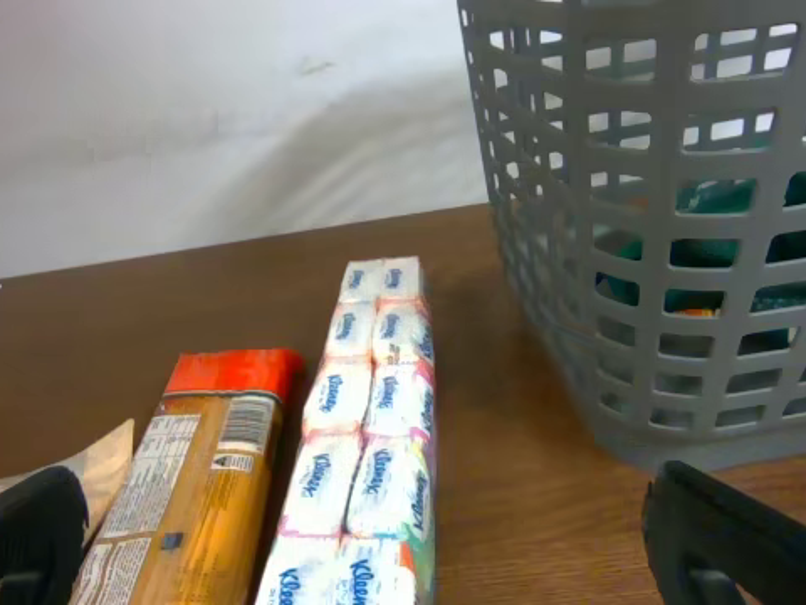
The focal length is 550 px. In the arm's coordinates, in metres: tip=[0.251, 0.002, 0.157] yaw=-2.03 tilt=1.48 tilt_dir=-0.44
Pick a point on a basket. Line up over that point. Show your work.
Basket: at (758, 360)
Where the gripper would land: below the image
Error right in the image ≈ 0.146 m
Error up in the image ≈ 0.116 m
Image right, in the arm's axes = (cos(yaw), sin(yaw)) = (cos(-2.03), sin(-2.03)) = (-0.443, -0.896)
Image up, in the arm's axes = (-sin(yaw), cos(yaw)) = (0.896, -0.443)
Move = error right · image right + error up · image up = 0.146 · (-0.443, -0.896) + 0.116 · (0.896, -0.443) = (0.039, -0.182) m
Target = tip + move = (0.251, 0.002) + (0.039, -0.182) = (0.290, -0.180) m
Length of the move = √(0.039² + (-0.182)²) = 0.186 m
Already lined up (within 0.02 m)? 0.186 ≥ 0.02, so no
